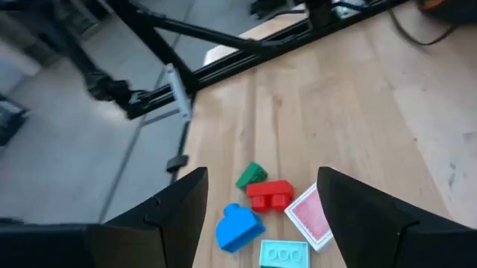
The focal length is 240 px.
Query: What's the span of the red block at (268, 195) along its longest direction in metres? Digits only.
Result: 0.066
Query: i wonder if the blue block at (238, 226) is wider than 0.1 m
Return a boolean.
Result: False
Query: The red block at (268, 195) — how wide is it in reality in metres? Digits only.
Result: 0.042
